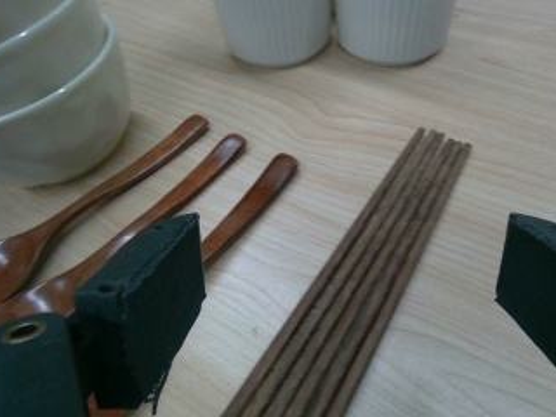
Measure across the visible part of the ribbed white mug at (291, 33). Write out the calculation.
True size ≈ 7.6 cm
Endpoints: (225, 33), (329, 33)
Size in pixels = 329 - 225 = 104 px
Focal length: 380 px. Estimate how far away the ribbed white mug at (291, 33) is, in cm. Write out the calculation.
Distance = focal length · true size / size in pixels = 380 · 7.6 / 104 = 27.8 cm
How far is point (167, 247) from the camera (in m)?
0.078
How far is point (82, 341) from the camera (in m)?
0.063
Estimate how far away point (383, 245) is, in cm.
18.5
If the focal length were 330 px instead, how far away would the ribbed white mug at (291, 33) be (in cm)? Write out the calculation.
Distance = focal length · true size / size in pixels = 330 · 7.6 / 104 = 24.1 cm
